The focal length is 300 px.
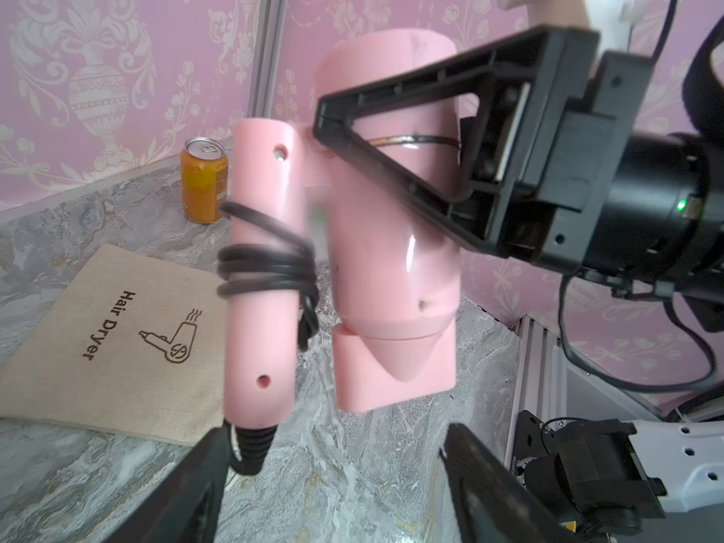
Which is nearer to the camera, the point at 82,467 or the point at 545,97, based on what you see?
the point at 545,97

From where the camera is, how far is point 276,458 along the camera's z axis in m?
0.33

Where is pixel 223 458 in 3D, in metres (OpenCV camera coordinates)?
(-0.042, 0.053, 0.089)

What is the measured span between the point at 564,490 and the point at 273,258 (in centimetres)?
41.5

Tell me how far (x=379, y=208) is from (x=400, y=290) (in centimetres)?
3.4

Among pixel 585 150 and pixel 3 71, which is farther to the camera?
pixel 3 71

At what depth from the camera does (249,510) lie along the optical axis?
295 mm

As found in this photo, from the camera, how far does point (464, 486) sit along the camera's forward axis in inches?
3.38

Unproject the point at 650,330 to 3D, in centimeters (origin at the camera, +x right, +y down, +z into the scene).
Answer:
(49.7, 9.6, 57.2)

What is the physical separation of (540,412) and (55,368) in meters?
0.65

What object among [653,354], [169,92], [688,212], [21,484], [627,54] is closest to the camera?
[627,54]

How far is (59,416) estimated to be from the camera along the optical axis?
27.4 cm

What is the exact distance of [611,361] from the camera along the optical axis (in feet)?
2.07

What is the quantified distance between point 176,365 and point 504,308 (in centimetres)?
61.7

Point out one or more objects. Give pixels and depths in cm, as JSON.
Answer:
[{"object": "beige pouch", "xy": [95, 338], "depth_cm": 32.6}]

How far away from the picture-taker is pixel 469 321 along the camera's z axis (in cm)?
58.4

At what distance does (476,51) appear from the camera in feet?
0.34

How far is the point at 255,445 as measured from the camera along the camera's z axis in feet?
0.45
